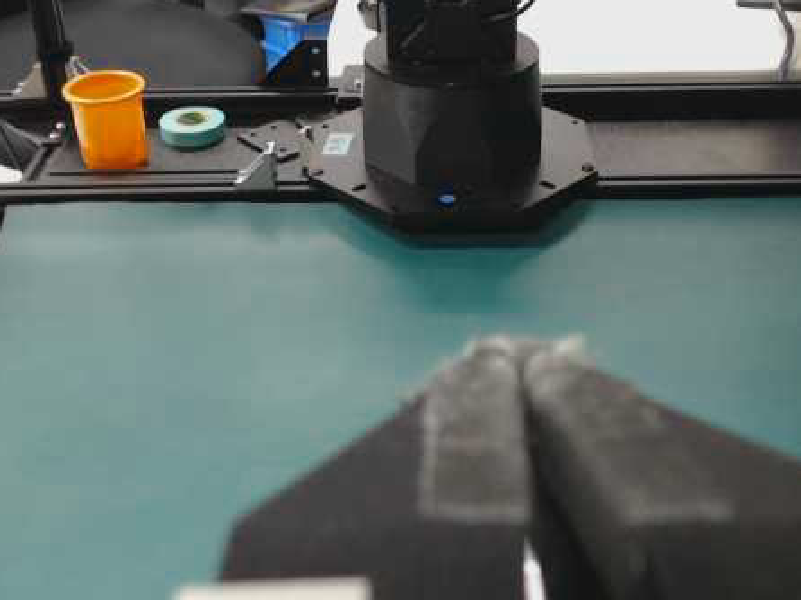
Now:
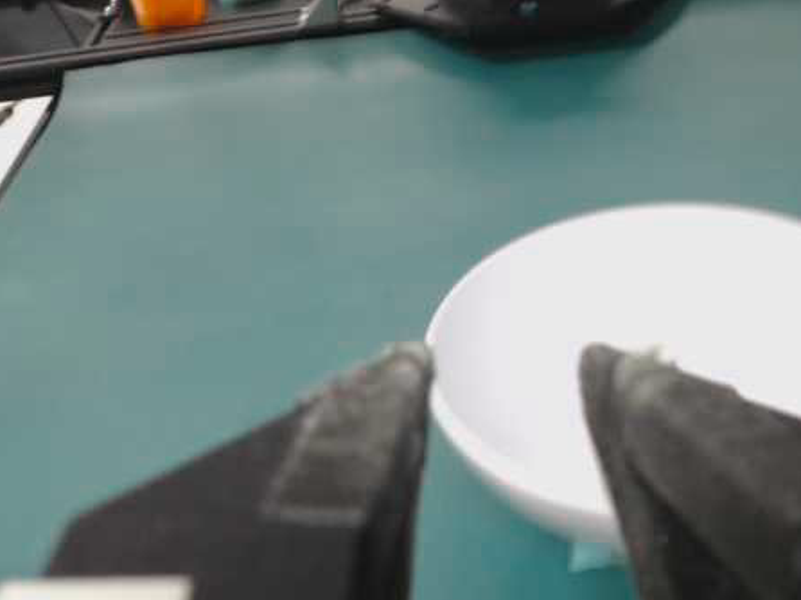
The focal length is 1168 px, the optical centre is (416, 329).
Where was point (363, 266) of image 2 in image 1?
[274, 451]
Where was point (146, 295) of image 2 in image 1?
[68, 458]
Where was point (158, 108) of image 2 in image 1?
[94, 256]
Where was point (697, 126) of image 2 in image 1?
[588, 339]
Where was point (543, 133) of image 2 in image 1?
[450, 329]
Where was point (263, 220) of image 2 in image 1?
[184, 390]
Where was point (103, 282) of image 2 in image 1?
[28, 440]
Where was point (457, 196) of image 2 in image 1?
[366, 386]
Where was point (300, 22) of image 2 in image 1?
[237, 184]
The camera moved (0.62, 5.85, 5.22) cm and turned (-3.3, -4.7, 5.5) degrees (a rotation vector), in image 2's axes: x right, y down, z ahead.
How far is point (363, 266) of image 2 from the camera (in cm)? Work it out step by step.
Match in image 1: (274, 451)
Lens distortion: small
With the camera's turn undone = (274, 451) rotated by (3.3, 4.7, -5.5) degrees = (380, 391)
Shift in y = 391 - 266 = 125 px
Pixels from centre = 391 - 329 = 62 px
Depth = (focal length × move down - pixels from centre × move ahead) / shift = (1168 × 5.85 - 62 × 5.22) / 125 = (6832.8 - 323.64) / 125 = 6509.16 / 125 = 52.1 cm
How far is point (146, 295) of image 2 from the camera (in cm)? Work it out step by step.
Match in image 1: (68, 458)
Lens distortion: small
With the camera's turn undone = (68, 458) rotated by (3.3, 4.7, -5.5) degrees = (182, 416)
Shift in y = 416 - 295 = 121 px
Pixels from centre = 416 - 329 = 87 px
Depth = (focal length × move down - pixels from centre × move ahead) / shift = (1168 × 5.85 - 87 × 5.22) / 121 = (6832.8 - 454.14) / 121 = 6378.66 / 121 = 52.7 cm
